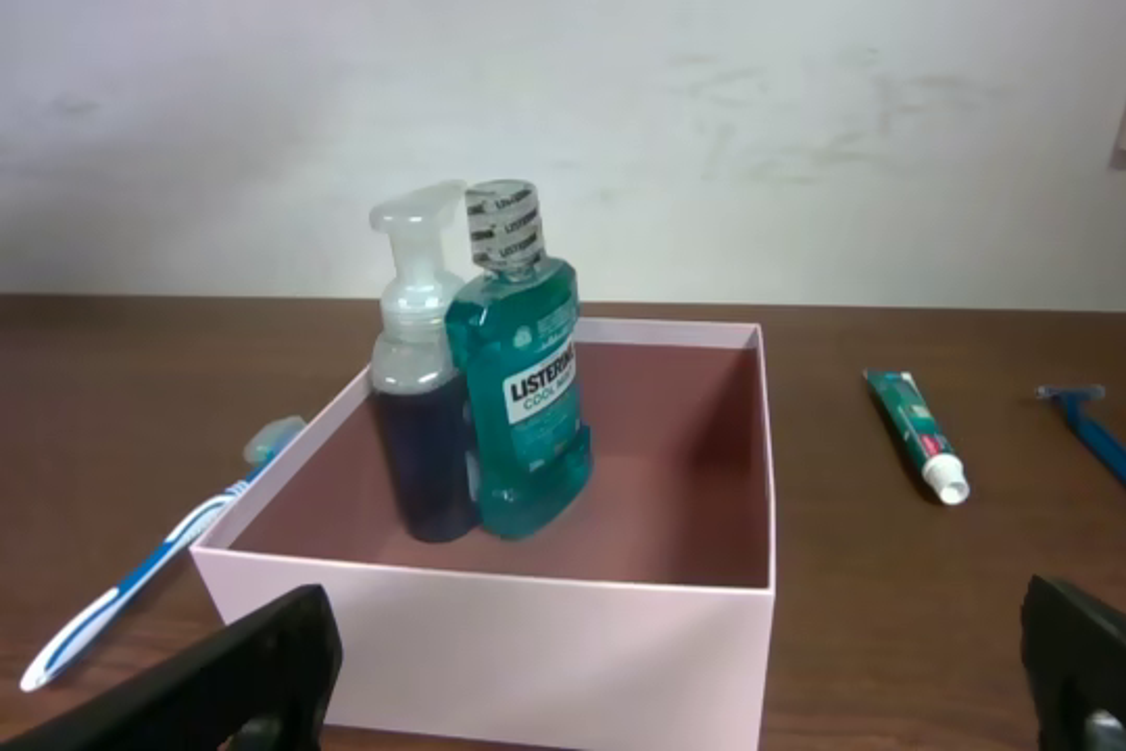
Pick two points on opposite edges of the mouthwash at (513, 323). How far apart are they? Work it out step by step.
Real size ≈ 17.6 cm
Edge pixels: (501, 183), (531, 532)
Apparent size = √((531 − 501)² + (532 − 183)²) = 350 px
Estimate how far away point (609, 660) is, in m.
0.22
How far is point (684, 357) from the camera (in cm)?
37.9
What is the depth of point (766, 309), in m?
0.62
